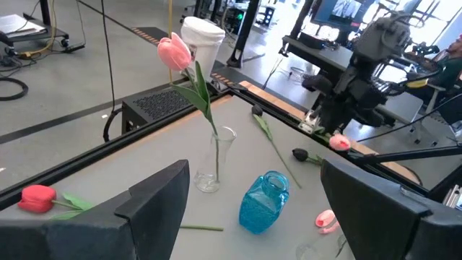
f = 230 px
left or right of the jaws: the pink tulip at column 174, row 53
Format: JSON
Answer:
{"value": "left"}
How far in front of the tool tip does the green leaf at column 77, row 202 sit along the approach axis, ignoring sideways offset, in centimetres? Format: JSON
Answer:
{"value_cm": 22.2}
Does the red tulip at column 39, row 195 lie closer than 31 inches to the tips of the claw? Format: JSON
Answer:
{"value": true}
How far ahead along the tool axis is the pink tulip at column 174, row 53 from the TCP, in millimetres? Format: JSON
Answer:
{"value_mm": 200}
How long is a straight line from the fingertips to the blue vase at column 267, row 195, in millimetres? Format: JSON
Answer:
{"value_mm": 299}
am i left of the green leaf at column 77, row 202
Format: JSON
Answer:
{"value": false}
